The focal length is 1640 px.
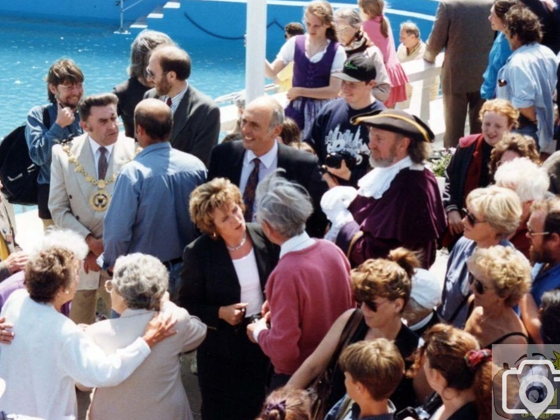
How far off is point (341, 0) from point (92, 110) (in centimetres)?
4029

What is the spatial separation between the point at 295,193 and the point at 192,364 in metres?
2.60

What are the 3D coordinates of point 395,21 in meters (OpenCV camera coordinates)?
(3.27, -5.32, 46.45)

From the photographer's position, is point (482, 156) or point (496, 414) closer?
point (496, 414)

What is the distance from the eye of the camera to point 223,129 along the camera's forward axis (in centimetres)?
1364

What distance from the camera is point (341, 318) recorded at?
6.61m

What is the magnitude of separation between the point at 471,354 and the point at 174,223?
3244mm

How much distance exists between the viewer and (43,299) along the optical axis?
6916mm

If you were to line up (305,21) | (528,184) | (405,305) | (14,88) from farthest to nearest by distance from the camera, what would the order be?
(14,88), (305,21), (528,184), (405,305)

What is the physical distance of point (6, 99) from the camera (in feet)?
127

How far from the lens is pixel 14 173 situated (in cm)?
998

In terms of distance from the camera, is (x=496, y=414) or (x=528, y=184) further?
(x=528, y=184)

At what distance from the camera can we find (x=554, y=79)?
11333mm

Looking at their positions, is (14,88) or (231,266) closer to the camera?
(231,266)

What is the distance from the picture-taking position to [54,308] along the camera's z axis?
6.92 m

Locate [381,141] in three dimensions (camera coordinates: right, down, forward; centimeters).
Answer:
(49, -33, 800)

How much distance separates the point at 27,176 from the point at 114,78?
3320 centimetres

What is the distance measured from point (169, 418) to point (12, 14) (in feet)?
165

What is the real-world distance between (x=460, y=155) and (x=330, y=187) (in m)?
1.22

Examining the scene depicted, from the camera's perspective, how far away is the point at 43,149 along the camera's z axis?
9740mm

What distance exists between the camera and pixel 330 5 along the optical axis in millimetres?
11681

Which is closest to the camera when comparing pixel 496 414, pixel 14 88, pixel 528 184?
pixel 496 414

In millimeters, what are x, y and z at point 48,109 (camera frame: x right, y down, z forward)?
(-1415, -612, 10044)
